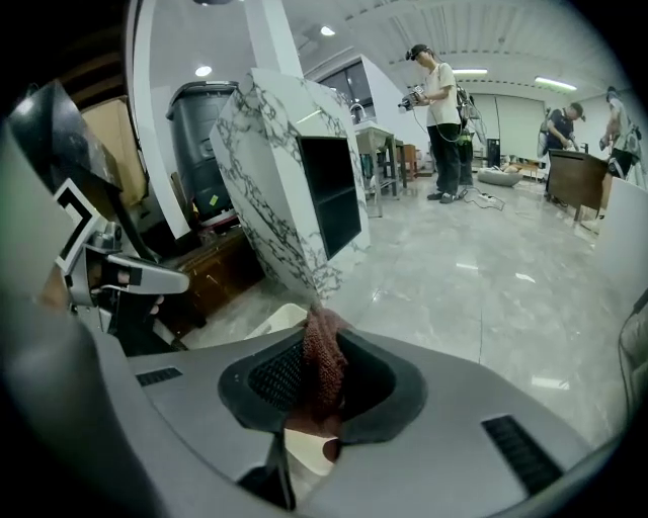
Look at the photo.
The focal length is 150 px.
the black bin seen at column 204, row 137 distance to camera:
66.8 cm.
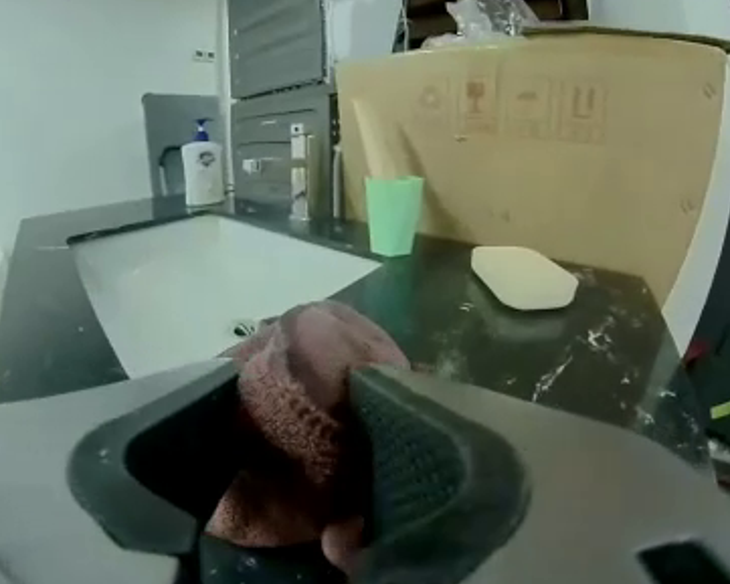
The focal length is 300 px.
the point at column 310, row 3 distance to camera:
60.1 cm.
